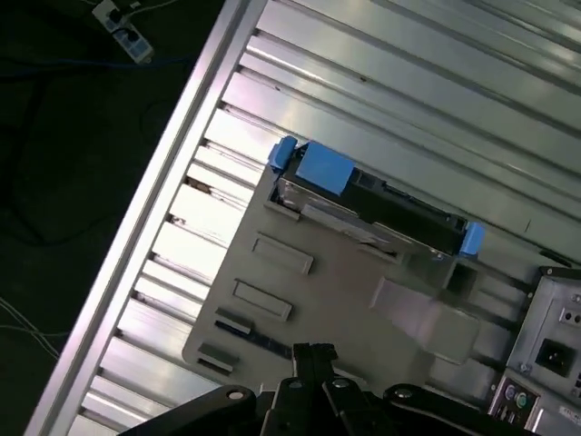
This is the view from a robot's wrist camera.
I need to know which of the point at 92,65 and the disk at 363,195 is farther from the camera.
the point at 92,65
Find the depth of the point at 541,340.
~32 cm
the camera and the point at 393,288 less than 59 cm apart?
yes
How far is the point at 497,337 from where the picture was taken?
~34 cm
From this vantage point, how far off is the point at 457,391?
~34 cm
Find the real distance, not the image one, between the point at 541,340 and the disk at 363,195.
~26 cm
